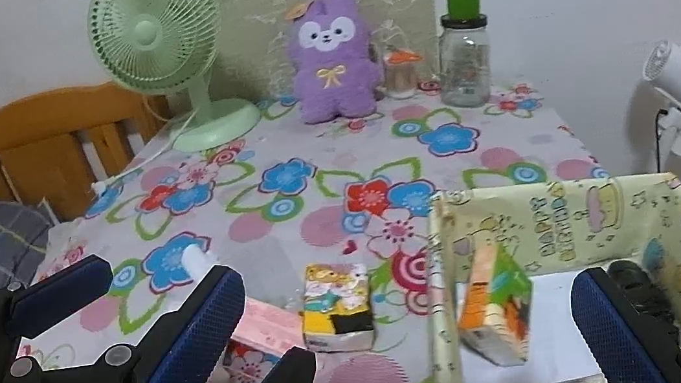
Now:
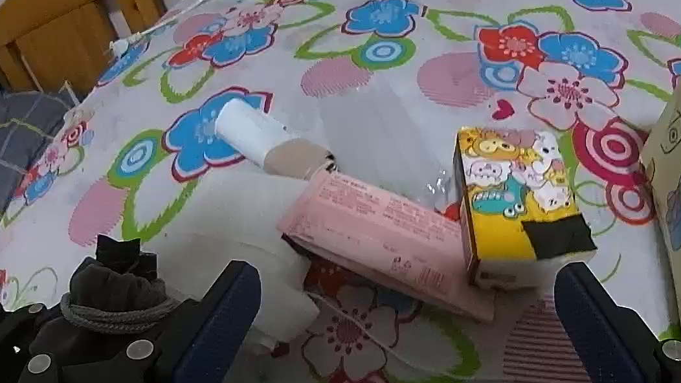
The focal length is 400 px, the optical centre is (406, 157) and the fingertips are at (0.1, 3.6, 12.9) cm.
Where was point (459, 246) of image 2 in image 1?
[303, 330]
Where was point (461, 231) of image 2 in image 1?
[302, 321]
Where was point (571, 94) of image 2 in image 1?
[399, 232]
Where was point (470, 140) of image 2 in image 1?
[311, 271]
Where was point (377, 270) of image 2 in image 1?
[258, 343]
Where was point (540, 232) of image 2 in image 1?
[340, 320]
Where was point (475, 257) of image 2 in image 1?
[304, 334]
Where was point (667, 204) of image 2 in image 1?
[433, 302]
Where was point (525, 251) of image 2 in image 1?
[329, 330]
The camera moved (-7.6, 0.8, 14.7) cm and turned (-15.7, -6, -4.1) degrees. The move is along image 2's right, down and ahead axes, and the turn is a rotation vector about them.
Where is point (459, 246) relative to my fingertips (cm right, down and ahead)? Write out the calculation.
Match in image 1: (303, 330)
Lens distortion: too large to triangulate
Estimated depth: about 16.4 cm
Right of the camera = (x - centre x) * depth / focal length = (459 - 406) * 16.4 / 400 = 2.2 cm
Down from the camera = (y - centre y) * depth / focal length = (246 - 157) * 16.4 / 400 = 3.6 cm
Offset = (right, down, depth) - fingertips = (2.2, 3.6, 16.4) - (0.1, 3.6, 12.9) = (2.1, 0.0, 3.5) cm
Is that point where the fingertips would close? no
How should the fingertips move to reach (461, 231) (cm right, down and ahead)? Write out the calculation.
Match in image 1: (302, 321)
Lens distortion: too large to triangulate
Estimated depth: about 17.0 cm
Right of the camera = (x - centre x) * depth / focal length = (461 - 406) * 17.0 / 400 = 2.3 cm
Down from the camera = (y - centre y) * depth / focal length = (231 - 157) * 17.0 / 400 = 3.1 cm
Offset = (right, down, depth) - fingertips = (2.3, 3.1, 17.0) - (0.1, 3.6, 12.9) = (2.2, -0.5, 4.1) cm
Is that point where the fingertips would close? no
